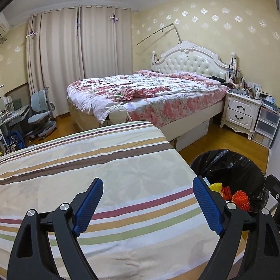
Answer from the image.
Estimate how far from the lens the bin at (232, 163) is.
A: 0.53m
B: 0.36m
Answer:
B: 0.36m
How far does the striped cloth at (102, 172) lie from the point of view of this shot?
A: 0.55m
B: 0.26m
Answer:
B: 0.26m
How far away from the viewer does point (78, 71) sit?
A: 0.75m
B: 2.23m
C: 1.30m
Answer:
B: 2.23m
distance the bin at (232, 163) and the striped cloth at (102, 172)
A: 0.69m
B: 0.23m
C: 0.40m
D: 0.14m
Answer:
C: 0.40m
